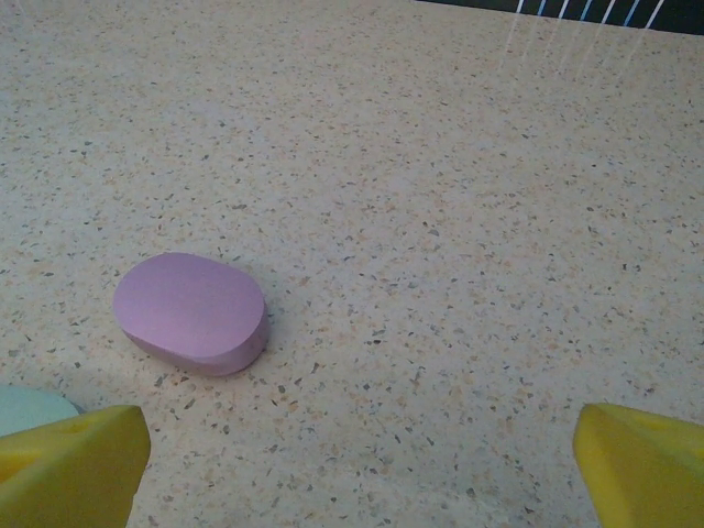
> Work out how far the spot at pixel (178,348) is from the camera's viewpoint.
approx. 14.9cm
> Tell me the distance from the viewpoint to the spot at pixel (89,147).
approx. 24.9cm
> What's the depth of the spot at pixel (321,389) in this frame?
approx. 16.7cm
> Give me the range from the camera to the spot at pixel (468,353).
approx. 17.9cm
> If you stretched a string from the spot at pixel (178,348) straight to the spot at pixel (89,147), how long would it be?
approx. 16.8cm
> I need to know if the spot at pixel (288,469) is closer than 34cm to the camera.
yes
